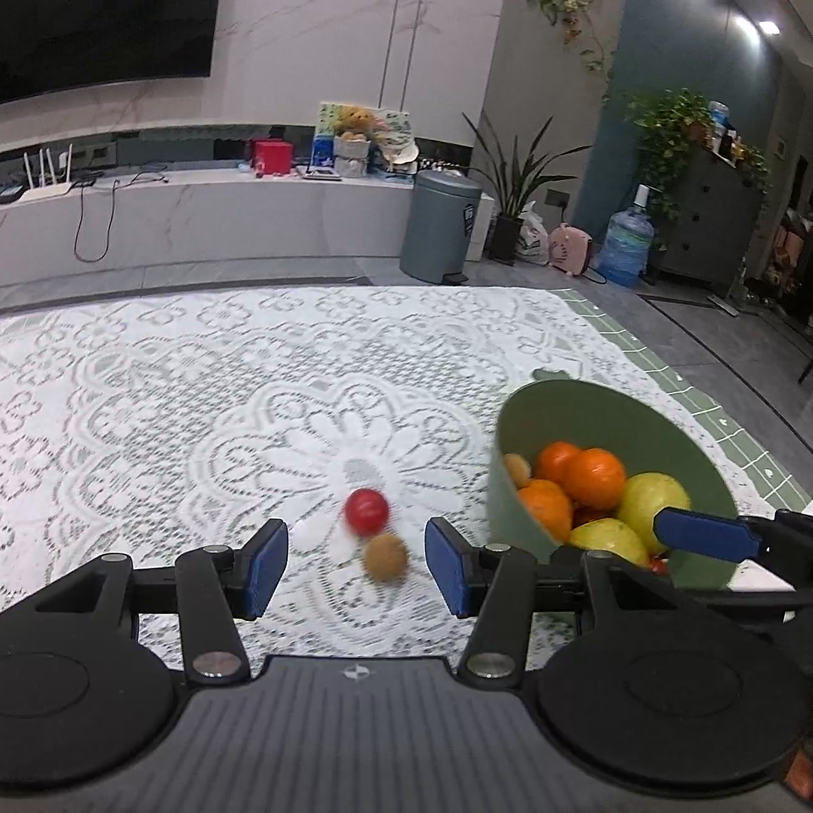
- If the image were rotated a full 360 degrees, which side would the green bowl at (x=580, y=413) be on, left or right?
- right
- If an object at the centre and the green bowl at (x=580, y=413) were listed from right to left, would the green bowl at (x=580, y=413) be listed before or after the centre object?
- before
